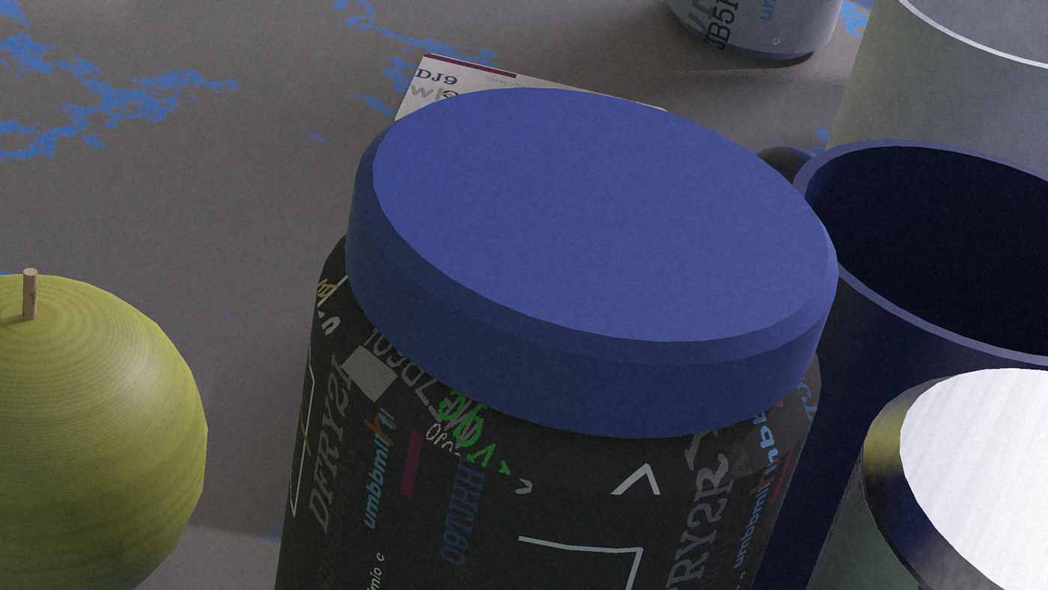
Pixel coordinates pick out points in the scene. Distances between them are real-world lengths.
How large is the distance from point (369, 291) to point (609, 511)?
1.61 inches

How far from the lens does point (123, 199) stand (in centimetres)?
46.2

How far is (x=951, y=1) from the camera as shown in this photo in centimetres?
53.4

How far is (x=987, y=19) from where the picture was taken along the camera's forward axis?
53.8 cm

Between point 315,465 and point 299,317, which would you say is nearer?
point 315,465

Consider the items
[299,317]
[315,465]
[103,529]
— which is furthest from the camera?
[299,317]

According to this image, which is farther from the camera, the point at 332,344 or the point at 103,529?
the point at 103,529

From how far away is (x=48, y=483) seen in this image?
29.4 cm

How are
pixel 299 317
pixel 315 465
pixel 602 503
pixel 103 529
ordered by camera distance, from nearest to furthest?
1. pixel 602 503
2. pixel 315 465
3. pixel 103 529
4. pixel 299 317

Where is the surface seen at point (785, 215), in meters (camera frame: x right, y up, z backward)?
(0.036, 0.011, -0.226)

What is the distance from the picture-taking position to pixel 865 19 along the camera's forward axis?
669 millimetres

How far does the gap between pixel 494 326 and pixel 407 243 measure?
0.016m

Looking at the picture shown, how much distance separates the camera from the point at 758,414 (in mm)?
209

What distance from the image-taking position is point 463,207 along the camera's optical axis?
0.212 metres

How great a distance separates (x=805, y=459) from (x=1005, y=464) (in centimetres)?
10.3

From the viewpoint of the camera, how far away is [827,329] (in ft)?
1.044

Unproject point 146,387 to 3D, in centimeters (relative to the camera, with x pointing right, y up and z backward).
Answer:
(-7.1, -1.7, -30.9)

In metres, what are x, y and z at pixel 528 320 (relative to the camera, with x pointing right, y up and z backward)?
(0.001, -0.003, -0.195)

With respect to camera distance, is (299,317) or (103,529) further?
(299,317)

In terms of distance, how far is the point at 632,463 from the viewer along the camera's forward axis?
8.00 inches

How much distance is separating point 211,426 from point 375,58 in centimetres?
20.4

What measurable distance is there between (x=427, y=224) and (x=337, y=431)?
31mm

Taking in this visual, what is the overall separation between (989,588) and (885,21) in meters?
0.308
